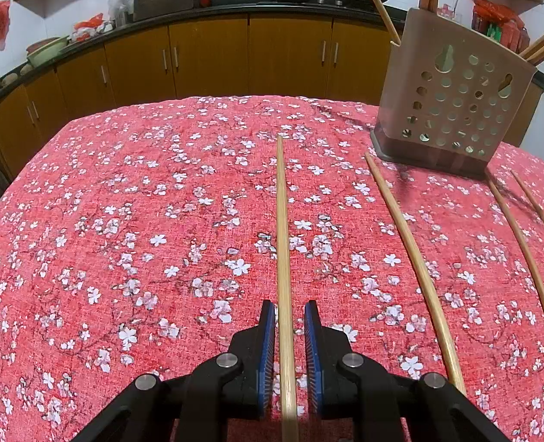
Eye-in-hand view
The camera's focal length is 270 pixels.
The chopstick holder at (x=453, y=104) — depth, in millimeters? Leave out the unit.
174
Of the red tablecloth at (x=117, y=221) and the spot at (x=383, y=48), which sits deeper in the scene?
spot at (x=383, y=48)
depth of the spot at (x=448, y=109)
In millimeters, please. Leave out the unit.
179
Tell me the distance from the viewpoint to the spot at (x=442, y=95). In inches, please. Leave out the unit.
6.7
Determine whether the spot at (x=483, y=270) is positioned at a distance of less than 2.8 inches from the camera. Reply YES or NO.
NO
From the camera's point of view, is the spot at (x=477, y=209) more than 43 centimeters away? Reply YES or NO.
NO
